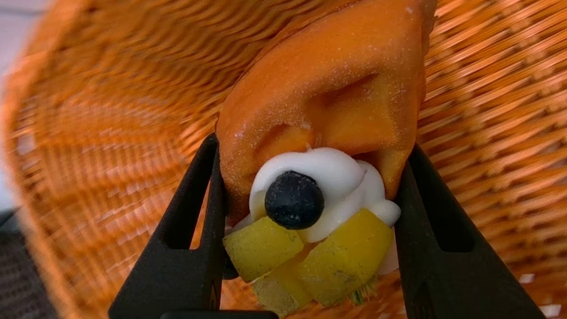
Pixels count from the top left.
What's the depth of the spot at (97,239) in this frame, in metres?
About 0.169 metres from the camera.

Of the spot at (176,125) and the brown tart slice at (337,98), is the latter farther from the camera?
No.

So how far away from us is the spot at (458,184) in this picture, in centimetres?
Maybe 15.4 centimetres.

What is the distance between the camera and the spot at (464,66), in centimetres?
Estimated at 14.5 centimetres.

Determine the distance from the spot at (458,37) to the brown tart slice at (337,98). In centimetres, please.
I get 8.4 centimetres.

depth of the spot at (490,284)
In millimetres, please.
Around 75 millimetres.

